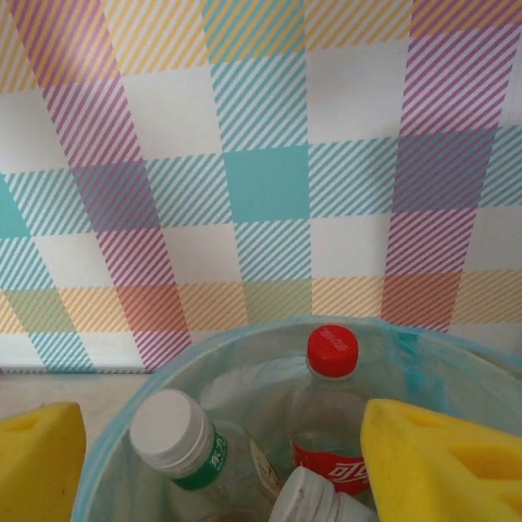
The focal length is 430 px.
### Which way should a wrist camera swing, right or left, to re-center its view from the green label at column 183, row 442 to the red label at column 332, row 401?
right

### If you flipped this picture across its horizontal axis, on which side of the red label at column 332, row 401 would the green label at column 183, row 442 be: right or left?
left

